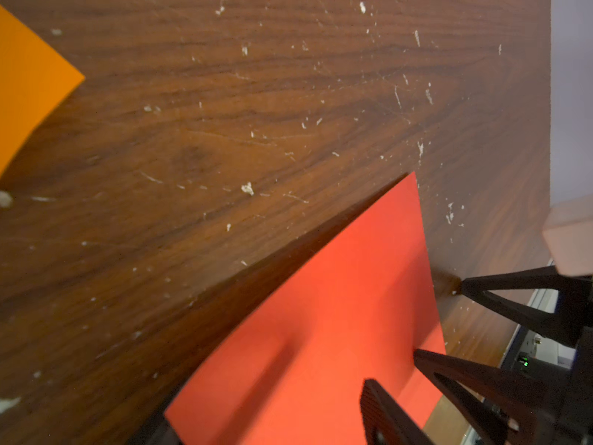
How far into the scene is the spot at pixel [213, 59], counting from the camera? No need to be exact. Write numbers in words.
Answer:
ten centimetres
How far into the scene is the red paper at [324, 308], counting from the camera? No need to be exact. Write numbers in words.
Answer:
thirteen centimetres
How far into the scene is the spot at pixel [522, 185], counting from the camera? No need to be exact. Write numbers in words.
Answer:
thirty-six centimetres
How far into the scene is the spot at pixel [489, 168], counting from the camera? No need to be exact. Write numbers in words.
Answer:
twenty-eight centimetres
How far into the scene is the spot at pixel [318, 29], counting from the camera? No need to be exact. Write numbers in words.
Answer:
thirteen centimetres
